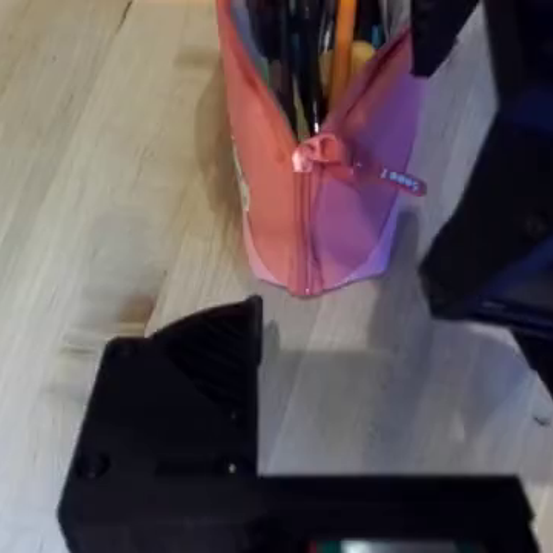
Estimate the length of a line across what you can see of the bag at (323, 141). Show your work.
Actual span ≈ 9.3 cm
Endpoints: (235, 151), (415, 131)
Apparent span = √((415 - 235)² + (151 - 131)²) = 181 px
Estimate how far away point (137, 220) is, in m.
0.339
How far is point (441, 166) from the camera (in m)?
0.330
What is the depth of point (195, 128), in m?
0.349
